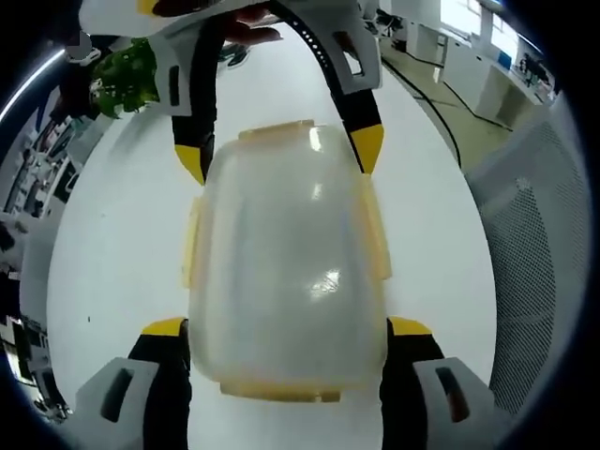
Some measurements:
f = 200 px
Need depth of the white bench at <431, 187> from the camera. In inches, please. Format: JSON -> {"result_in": 7.0}
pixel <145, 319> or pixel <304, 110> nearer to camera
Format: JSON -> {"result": "pixel <145, 319>"}
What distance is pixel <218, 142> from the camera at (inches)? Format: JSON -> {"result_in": 10.3}
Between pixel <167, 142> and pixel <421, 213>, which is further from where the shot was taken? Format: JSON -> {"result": "pixel <167, 142>"}
